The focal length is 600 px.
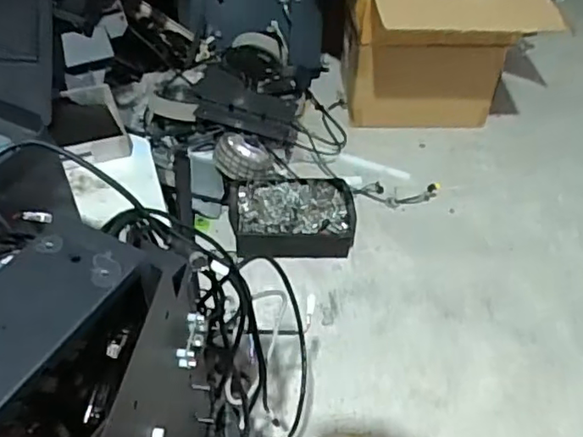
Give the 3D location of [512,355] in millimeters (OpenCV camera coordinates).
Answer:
(383, 237, 1043)

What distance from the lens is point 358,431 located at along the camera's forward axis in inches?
38.24

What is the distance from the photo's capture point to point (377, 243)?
4.069ft

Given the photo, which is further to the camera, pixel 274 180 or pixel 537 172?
pixel 537 172

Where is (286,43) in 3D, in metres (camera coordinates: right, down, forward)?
(-0.012, -0.447, 1.534)

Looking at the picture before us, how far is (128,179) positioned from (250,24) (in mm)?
672

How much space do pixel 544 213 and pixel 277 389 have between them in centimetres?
69.8

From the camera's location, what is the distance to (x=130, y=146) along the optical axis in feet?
3.69

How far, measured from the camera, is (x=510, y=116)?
155.2 cm

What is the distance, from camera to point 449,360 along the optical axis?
40.71 inches

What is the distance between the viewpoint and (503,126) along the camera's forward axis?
154.3cm

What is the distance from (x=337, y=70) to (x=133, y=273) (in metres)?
1.37

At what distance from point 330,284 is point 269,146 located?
0.39 m

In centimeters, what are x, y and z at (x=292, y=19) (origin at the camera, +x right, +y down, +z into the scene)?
(0.3, -50.4, 152.3)

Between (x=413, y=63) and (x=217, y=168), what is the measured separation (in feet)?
1.68

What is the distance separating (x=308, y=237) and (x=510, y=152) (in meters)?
0.66

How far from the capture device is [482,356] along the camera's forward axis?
104.1cm

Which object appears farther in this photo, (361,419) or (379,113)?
(379,113)

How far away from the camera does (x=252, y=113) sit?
4.360 feet

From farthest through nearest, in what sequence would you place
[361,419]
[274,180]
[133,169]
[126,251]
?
[274,180], [133,169], [361,419], [126,251]

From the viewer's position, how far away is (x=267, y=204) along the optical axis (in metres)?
1.23

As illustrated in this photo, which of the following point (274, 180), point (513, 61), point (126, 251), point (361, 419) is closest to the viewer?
point (126, 251)

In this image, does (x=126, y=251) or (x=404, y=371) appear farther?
(x=404, y=371)
